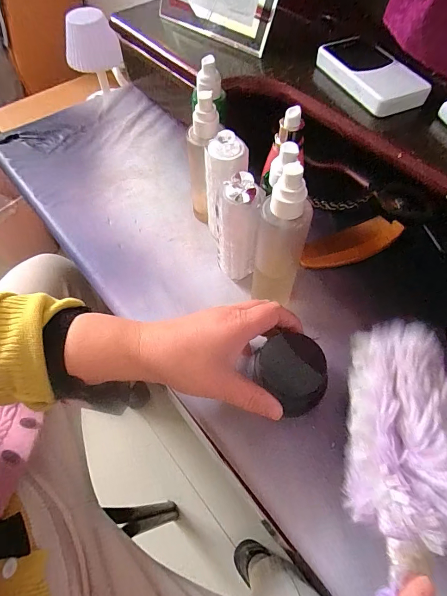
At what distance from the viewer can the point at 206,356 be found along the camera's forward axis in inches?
10.53

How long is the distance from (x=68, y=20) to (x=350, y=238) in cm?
82.5

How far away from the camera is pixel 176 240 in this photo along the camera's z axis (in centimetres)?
45.3

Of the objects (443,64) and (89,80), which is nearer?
(443,64)

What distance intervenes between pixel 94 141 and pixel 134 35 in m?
0.160

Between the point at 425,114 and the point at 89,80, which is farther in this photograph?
the point at 89,80

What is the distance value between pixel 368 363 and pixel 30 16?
1.325 m

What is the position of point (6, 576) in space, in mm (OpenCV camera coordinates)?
(-159, 204, 258)

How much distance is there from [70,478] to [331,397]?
1.029ft

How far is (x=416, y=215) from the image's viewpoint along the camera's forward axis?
0.459 metres

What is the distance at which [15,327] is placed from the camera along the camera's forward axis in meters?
0.255

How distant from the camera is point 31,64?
3.664ft

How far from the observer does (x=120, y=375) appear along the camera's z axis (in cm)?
26.8

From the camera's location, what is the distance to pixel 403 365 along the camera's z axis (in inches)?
10.19

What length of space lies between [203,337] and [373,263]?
319 millimetres

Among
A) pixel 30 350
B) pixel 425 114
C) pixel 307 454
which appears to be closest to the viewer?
pixel 30 350

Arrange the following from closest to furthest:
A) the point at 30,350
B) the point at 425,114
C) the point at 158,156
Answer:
the point at 30,350, the point at 425,114, the point at 158,156

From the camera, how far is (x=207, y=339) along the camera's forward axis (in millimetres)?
273

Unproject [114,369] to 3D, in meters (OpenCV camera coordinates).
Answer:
(-0.081, 0.053, 0.265)

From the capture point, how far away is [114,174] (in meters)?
0.521

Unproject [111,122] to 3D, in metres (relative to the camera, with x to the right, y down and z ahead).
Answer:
(-0.187, -0.291, 0.587)

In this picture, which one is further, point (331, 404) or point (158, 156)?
point (158, 156)

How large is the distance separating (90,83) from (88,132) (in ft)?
1.881
